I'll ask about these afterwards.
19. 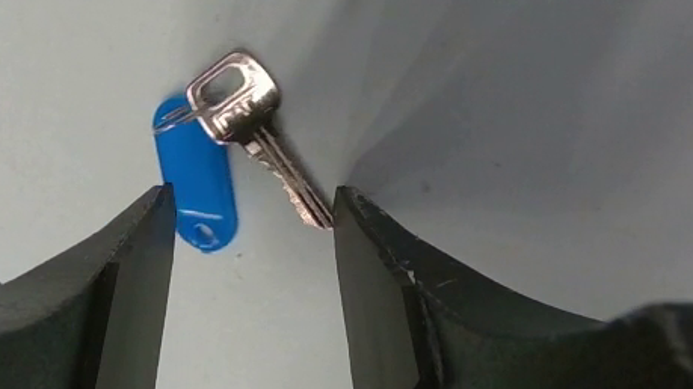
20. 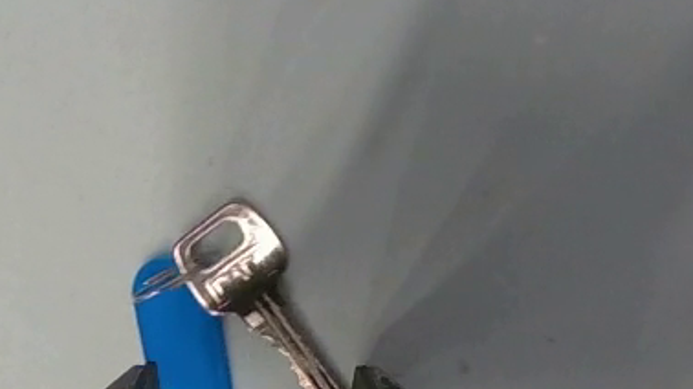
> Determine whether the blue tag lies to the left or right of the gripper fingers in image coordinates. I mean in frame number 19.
left
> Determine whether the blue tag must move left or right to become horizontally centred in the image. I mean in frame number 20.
right
